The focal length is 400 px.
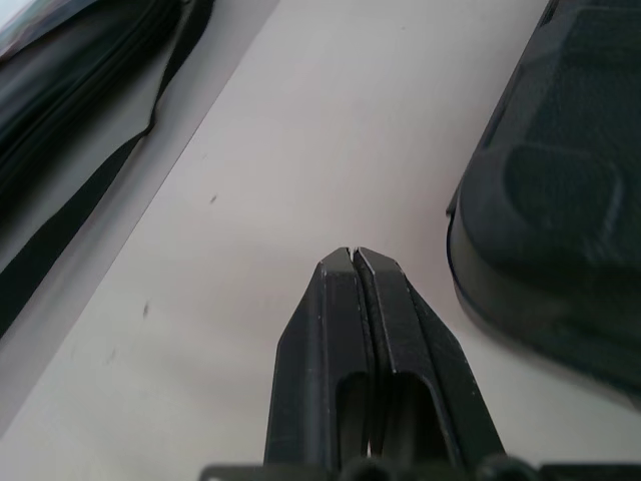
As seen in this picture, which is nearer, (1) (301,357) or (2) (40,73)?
(1) (301,357)

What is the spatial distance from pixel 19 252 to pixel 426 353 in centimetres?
20.9

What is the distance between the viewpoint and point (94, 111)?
227 millimetres

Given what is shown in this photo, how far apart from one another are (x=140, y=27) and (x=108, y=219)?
119mm

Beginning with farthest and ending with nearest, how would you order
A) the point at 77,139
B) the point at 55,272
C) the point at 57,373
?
the point at 77,139, the point at 55,272, the point at 57,373

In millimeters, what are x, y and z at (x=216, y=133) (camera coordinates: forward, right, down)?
(200, -53, -55)

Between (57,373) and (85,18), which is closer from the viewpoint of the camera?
(57,373)

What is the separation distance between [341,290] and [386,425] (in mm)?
24

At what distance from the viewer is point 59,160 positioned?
221 millimetres

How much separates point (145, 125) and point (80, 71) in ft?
0.16

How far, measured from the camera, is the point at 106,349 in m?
0.16

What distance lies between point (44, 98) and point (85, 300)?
0.388ft

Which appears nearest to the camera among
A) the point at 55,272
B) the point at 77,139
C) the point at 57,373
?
the point at 57,373

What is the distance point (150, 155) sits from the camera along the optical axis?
21.0 centimetres

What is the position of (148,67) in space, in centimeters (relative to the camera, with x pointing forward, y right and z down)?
(23.3, -10.2, -10.4)

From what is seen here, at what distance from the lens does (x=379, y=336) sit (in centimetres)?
6.6

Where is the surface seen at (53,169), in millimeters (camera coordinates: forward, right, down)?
(220, -150, -41)

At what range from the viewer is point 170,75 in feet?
0.76

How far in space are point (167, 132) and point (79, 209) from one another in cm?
6.0

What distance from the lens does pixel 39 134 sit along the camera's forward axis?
21.3 cm

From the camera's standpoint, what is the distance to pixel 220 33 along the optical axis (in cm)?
24.1

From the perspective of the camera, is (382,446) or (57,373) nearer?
(382,446)

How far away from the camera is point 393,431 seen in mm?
65
